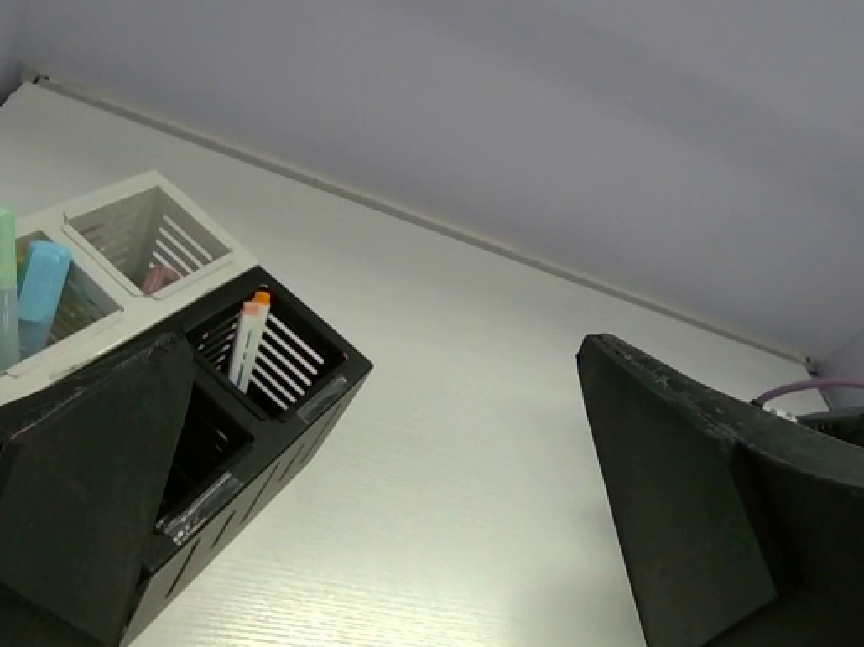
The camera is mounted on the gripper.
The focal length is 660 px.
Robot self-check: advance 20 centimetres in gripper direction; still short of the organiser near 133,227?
Yes.

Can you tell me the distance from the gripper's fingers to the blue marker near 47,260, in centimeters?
29.7

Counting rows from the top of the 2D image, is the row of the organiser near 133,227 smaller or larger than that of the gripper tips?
Smaller.

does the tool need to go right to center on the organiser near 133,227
No.

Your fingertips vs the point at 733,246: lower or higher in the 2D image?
Lower.

